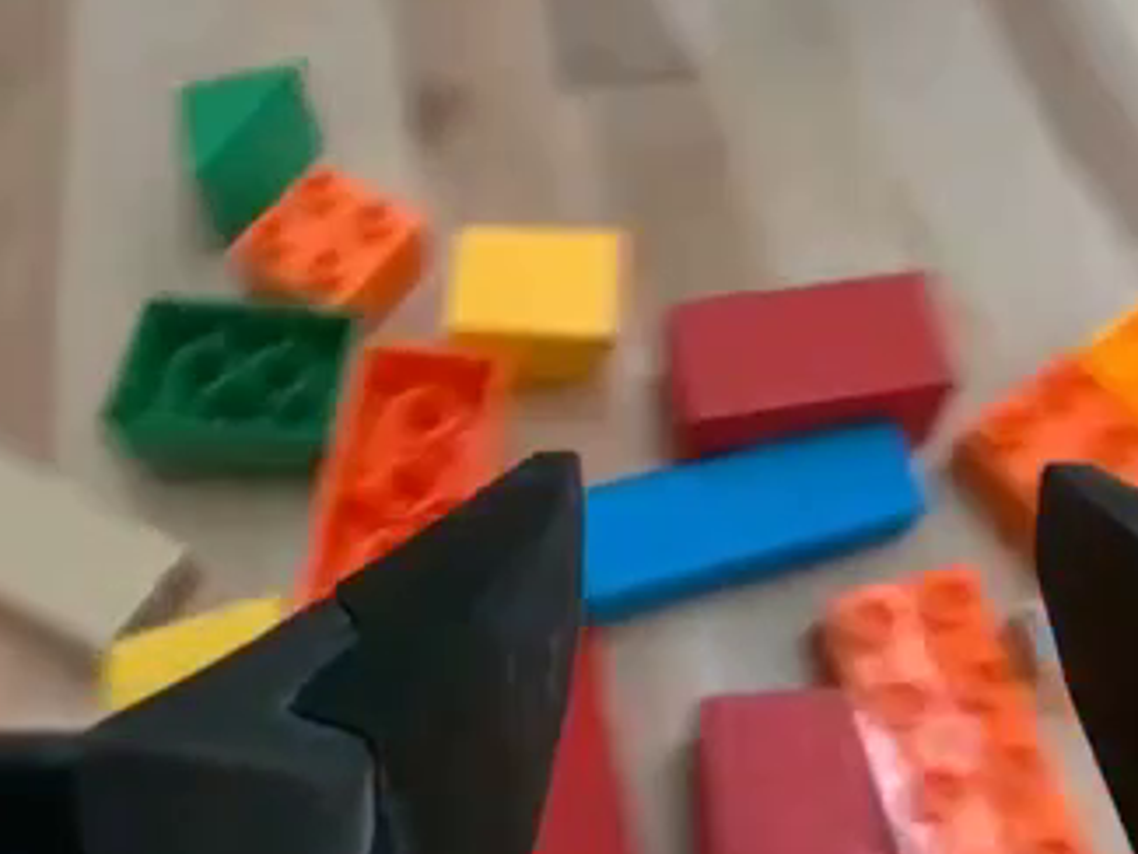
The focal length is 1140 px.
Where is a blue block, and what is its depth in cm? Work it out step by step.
Position in the image: (705, 526)
Opposite edges: (726, 458), (761, 575)
Apparent size = √((761 − 726)² + (575 − 458)²) = 122 px
Actual size ≈ 2.5 cm
Distance = focal length × actual size / apparent size = 1140 × 2.5 / 122 = 23.4 cm
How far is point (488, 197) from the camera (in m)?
0.295
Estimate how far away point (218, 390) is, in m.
0.235
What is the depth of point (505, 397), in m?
0.263
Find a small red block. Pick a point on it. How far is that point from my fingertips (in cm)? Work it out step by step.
Where the fingertips would meet: pixel (828, 507), depth ≈ 10.9 cm
Small red block: pixel (796, 848), depth ≈ 18.7 cm
Forward = object depth − fingertip depth = 18.7 − 10.9 = 7.8 cm
Right of the fingertips ≈ 0.2 cm
Down from the fingertips ≈ 7.0 cm
Total distance = √(forward² + right² + down²) = √(7.8² + 0.2² + 7.0²) = 10.5 cm
